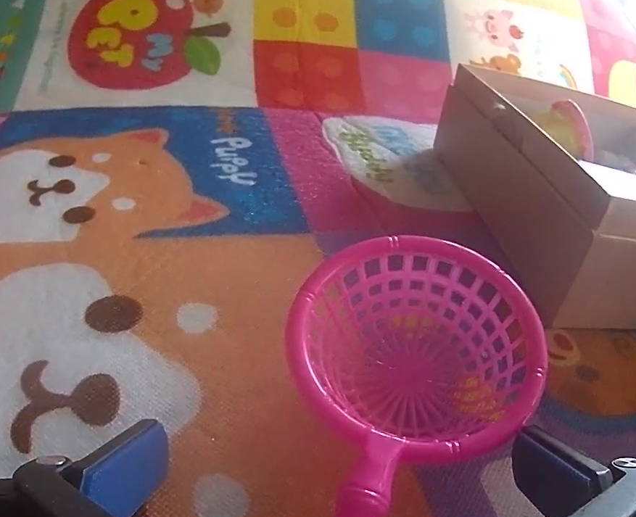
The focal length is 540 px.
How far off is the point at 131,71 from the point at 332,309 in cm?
36.1

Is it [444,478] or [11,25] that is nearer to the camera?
[444,478]

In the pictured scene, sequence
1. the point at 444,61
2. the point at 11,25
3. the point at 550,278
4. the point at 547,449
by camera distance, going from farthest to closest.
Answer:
the point at 444,61 > the point at 11,25 > the point at 550,278 > the point at 547,449

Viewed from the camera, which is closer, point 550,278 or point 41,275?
point 41,275

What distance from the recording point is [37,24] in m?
0.418

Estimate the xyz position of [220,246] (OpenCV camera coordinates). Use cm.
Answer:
(-4.5, -0.6, 25.0)

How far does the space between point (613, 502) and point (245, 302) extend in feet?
0.545

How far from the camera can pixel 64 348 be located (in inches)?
7.16

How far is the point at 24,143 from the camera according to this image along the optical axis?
1.038 ft

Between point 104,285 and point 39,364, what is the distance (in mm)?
50

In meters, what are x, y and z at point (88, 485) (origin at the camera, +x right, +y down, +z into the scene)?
(-0.045, 0.043, 0.092)

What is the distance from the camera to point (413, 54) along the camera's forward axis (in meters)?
0.510

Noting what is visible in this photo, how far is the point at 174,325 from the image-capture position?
0.202 m

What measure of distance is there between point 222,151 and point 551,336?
0.736 feet

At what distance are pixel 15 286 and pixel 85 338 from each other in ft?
0.162

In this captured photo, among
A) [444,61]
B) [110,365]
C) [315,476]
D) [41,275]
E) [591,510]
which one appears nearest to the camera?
[591,510]

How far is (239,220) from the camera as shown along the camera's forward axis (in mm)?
270

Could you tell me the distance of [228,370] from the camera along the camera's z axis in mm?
186

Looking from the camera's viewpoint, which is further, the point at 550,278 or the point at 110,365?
the point at 550,278

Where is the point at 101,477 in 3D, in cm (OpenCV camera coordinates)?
(-4.4, 4.3, 9.6)

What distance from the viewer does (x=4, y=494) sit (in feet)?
0.262

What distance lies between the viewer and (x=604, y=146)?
391 millimetres

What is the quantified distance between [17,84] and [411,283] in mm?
394
